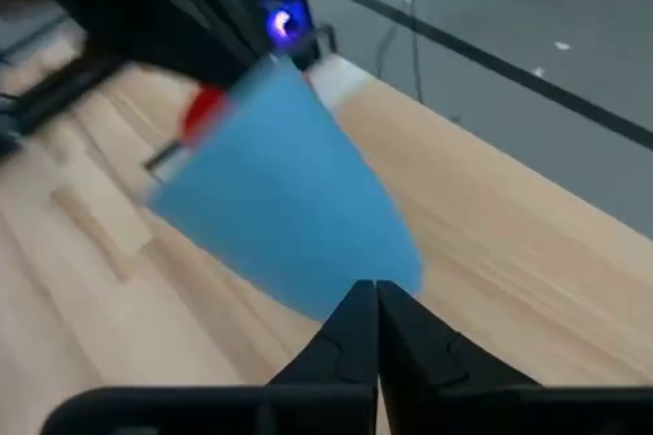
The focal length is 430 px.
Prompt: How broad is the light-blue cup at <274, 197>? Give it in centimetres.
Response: About 6.5 centimetres.

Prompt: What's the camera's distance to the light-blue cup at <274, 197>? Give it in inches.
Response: About 5.6 inches.

